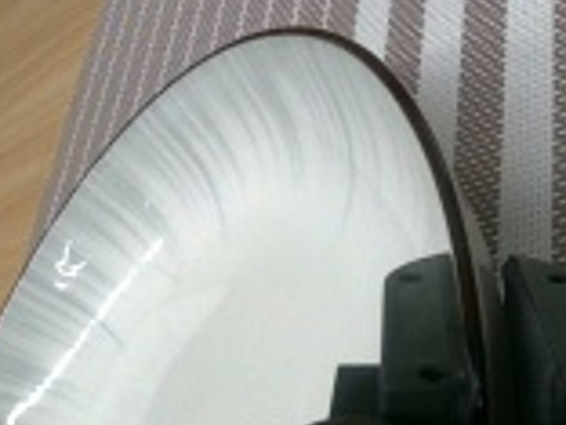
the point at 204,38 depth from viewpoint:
26.6 centimeters
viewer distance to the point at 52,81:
35.2 centimeters
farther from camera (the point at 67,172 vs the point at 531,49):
The point at 67,172
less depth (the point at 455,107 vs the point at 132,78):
The point at 455,107
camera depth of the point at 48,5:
39.9 centimeters
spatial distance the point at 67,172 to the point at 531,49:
19.1 centimeters
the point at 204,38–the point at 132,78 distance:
4.0 centimeters
